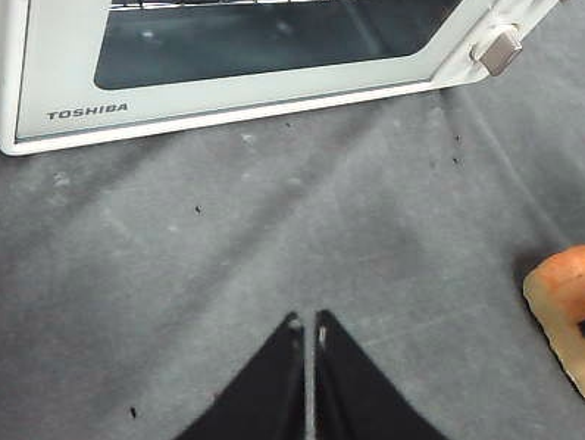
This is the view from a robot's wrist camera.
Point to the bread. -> (x=582, y=311)
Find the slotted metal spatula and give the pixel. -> Slotted metal spatula not visible.
